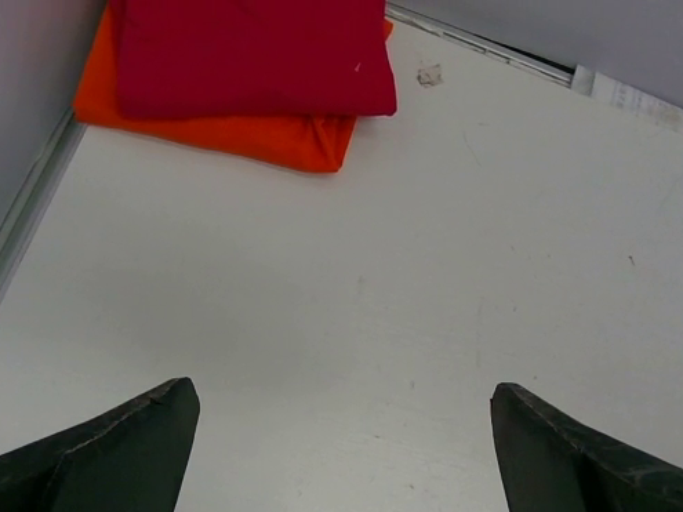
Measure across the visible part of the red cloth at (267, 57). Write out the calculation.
Actual size ~ 22.0 cm
Edges: (119, 57), (387, 57)
Size in the image = 387 - 119 = 268 px
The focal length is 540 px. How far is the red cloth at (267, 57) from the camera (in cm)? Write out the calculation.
Distance from the camera = focal length * actual size / size in the image = 540 * 22.0 / 268 = 44.3 cm
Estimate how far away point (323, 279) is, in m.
0.457
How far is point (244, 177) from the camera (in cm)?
46.6
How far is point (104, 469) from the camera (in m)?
0.099
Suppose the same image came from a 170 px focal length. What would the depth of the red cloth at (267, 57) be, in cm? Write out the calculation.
Distance from the camera = focal length * actual size / size in the image = 170 * 22.0 / 268 = 14.0 cm
